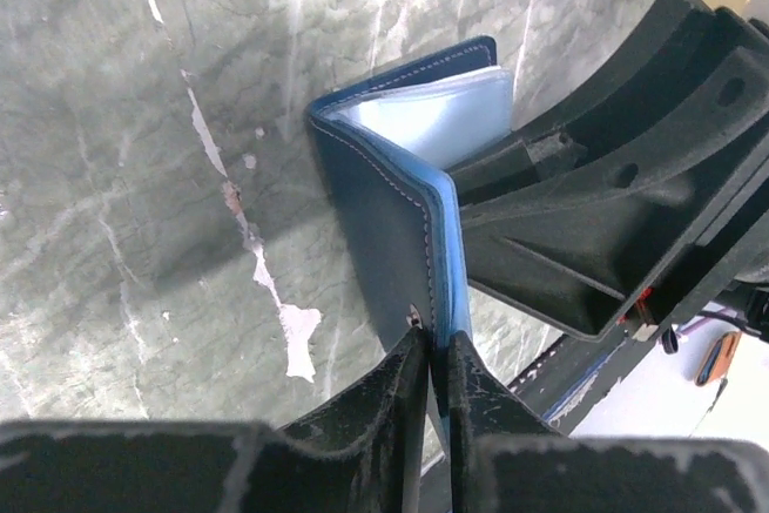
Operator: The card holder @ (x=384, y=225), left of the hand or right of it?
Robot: Left
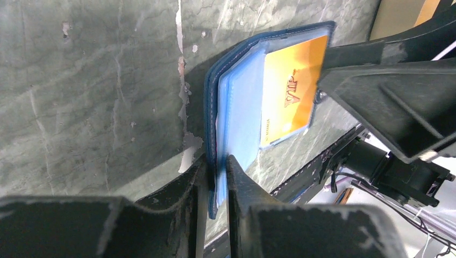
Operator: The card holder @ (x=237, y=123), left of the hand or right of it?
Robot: Right
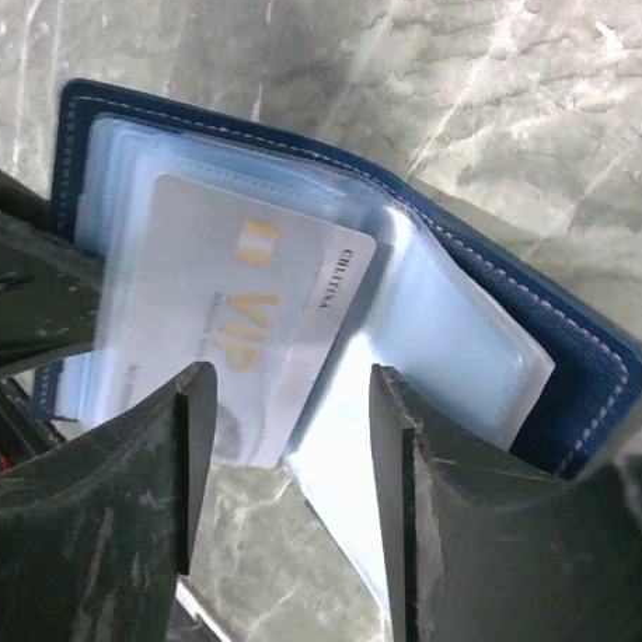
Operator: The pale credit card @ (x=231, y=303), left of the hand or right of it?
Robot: Left
